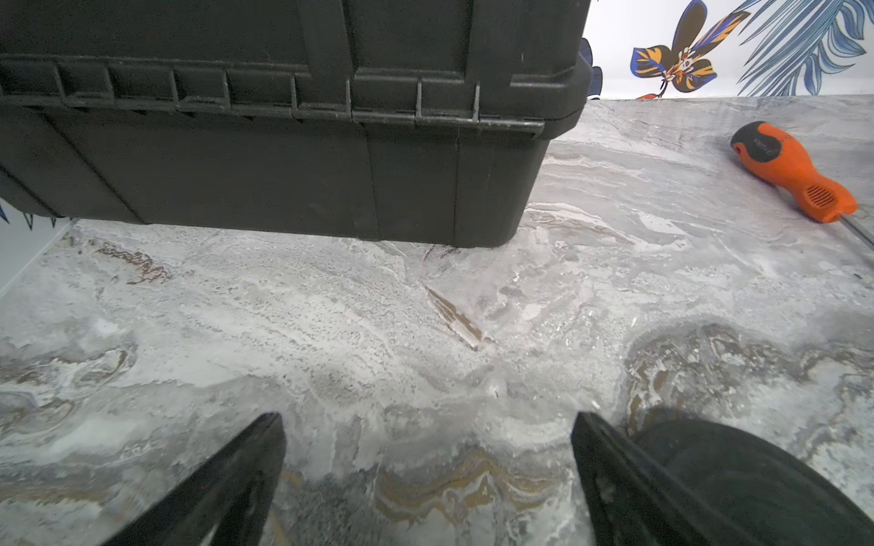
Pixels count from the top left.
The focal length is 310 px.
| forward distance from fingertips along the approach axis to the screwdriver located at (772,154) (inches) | 8.6 |
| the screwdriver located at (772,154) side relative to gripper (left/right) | right |
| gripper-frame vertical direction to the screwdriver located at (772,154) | up |
